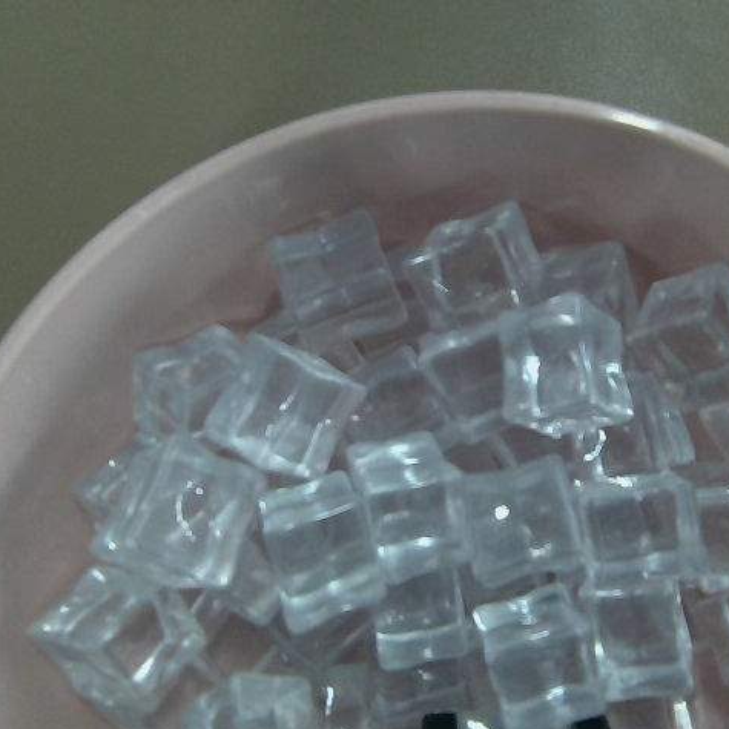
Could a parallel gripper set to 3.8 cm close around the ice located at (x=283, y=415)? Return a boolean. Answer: True
